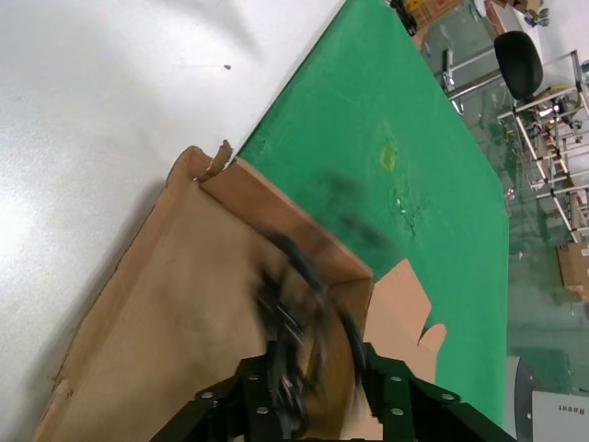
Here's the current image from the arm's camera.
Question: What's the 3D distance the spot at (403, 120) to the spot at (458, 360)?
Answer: Roughly 37.3 cm in a straight line.

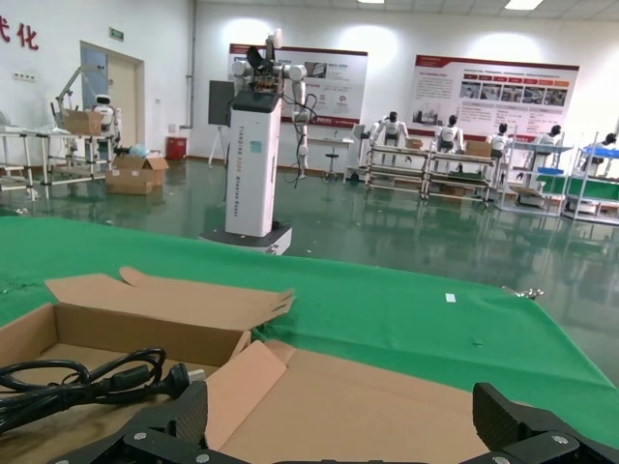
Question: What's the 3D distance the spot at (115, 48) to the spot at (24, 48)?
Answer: Roughly 126.5 cm in a straight line.

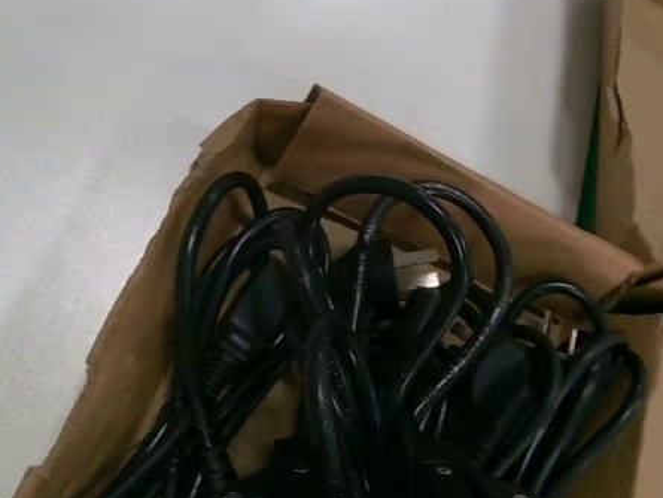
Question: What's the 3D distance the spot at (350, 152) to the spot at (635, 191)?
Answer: Roughly 14.2 cm in a straight line.

